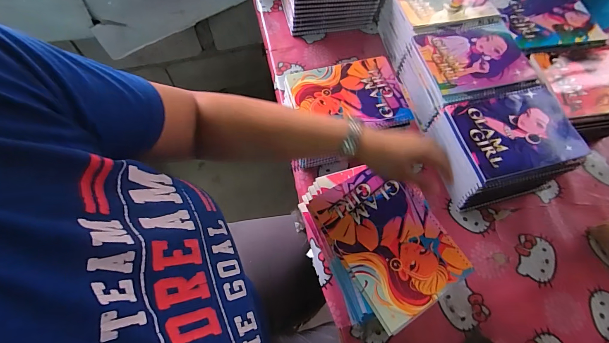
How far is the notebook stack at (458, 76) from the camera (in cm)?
63.0
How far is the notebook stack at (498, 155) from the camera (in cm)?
56.9
